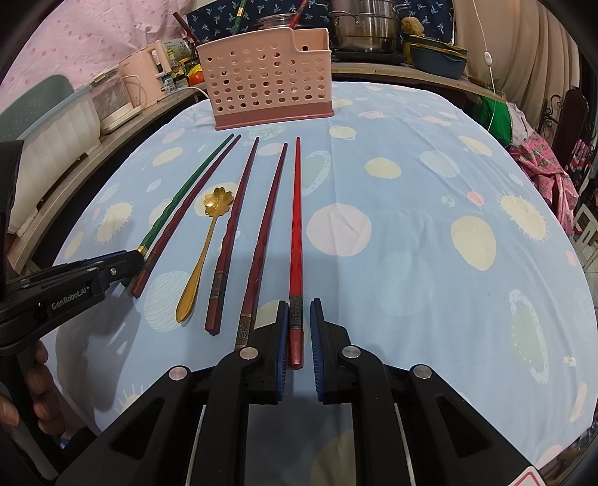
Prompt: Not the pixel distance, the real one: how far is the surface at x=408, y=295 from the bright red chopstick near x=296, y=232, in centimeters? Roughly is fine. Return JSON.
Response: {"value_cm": 9}

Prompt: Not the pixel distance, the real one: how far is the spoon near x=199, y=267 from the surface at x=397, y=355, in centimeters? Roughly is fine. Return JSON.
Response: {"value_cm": 14}

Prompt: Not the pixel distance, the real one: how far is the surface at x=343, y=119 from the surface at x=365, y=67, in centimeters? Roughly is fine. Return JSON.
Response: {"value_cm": 52}

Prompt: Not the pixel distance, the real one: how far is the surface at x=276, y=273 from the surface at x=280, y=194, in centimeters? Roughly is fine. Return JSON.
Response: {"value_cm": 8}

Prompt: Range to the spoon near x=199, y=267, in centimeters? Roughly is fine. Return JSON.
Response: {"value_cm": 15}

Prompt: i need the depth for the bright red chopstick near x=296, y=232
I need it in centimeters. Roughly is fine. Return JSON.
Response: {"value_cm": 16}

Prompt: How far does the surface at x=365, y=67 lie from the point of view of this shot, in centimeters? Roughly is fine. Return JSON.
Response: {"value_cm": 55}

